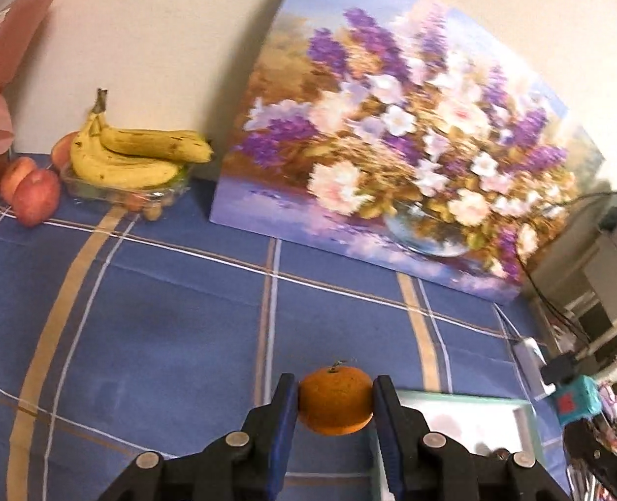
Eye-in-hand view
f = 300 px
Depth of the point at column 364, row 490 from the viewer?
0.212 m
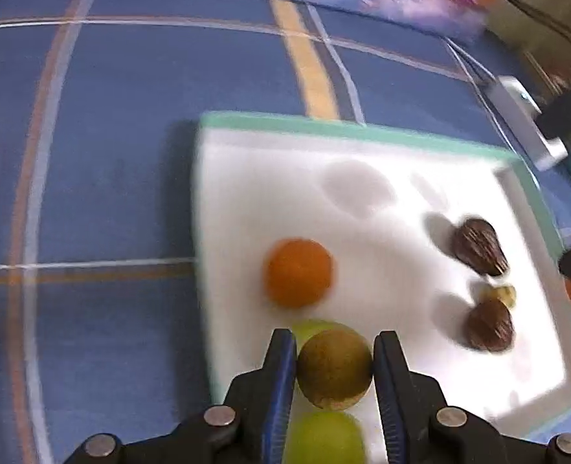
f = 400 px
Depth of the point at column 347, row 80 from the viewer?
0.327 m
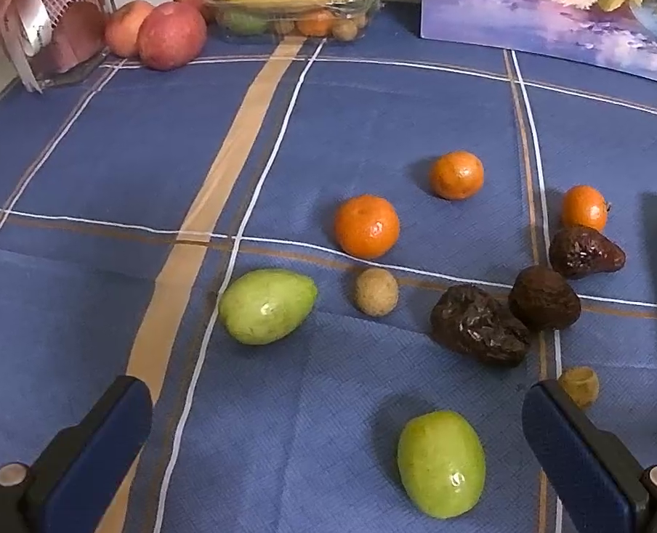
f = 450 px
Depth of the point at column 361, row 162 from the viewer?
0.313 m
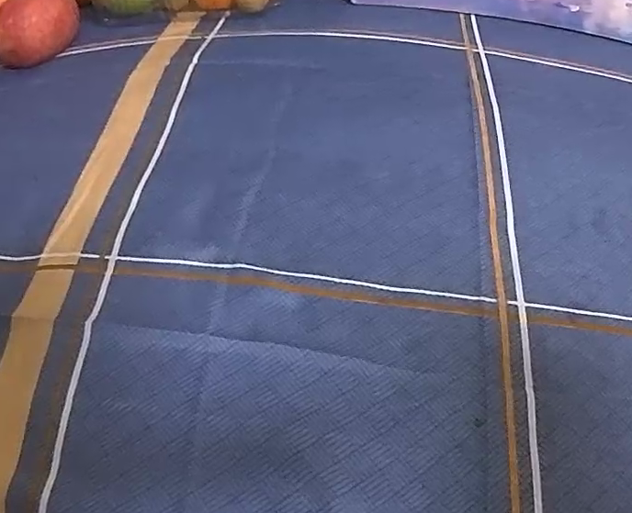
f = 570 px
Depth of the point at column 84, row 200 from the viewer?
0.303 m
